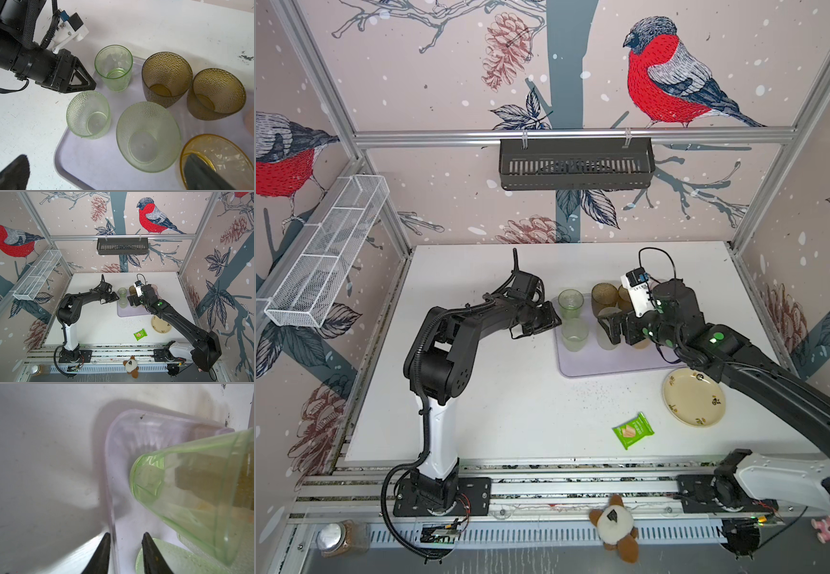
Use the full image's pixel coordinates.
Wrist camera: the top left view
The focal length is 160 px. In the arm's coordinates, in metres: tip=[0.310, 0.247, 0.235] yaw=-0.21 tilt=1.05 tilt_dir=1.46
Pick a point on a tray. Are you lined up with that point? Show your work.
Tray: at (97, 167)
Going straight down, the gripper lands at: (127, 173)
Error right in the image ≈ -0.055 m
Error up in the image ≈ 0.010 m
Image right, in the arm's axes = (cos(yaw), sin(yaw)) = (cos(-0.21), sin(-0.21)) = (0.978, -0.208)
Image up, in the arm's axes = (-sin(yaw), cos(yaw)) = (0.208, 0.978)
Move = error right × image right + error up × image up = -0.055 × (0.978, -0.208) + 0.010 × (0.208, 0.978) = (-0.052, 0.021) m
Target = tip + move = (0.310, 0.247) + (-0.052, 0.021) = (0.258, 0.268) m
Distance to move = √((-0.052)² + 0.021²) = 0.056 m
Lined up (within 0.02 m)? 0.056 ≥ 0.02, so no
